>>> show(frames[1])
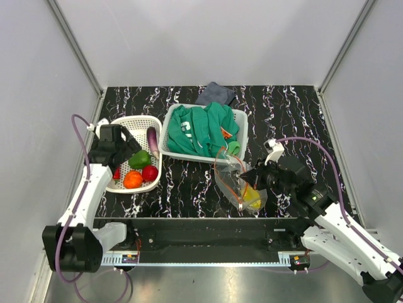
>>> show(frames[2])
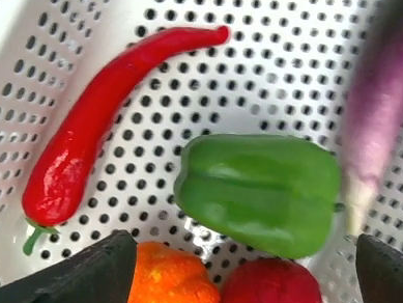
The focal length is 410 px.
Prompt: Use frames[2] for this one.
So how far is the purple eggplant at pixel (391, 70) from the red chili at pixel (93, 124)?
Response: about 17.9 centimeters

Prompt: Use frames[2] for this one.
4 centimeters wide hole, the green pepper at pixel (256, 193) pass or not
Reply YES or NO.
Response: NO

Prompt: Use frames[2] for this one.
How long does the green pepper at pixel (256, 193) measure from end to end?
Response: about 8.7 centimeters

